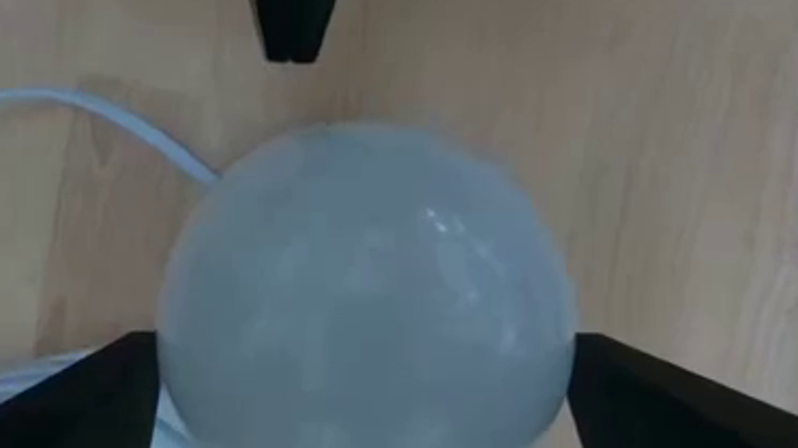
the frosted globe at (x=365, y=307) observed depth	9.0 centimeters
